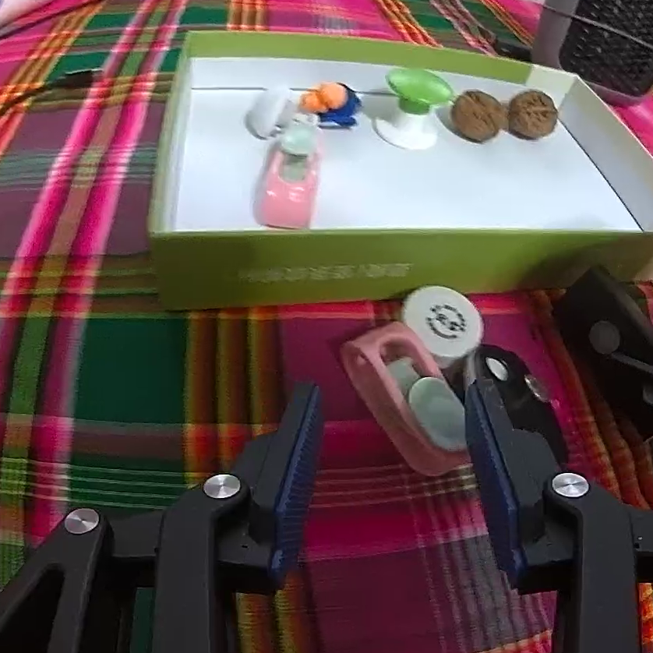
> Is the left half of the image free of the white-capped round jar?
yes
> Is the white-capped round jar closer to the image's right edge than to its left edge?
yes
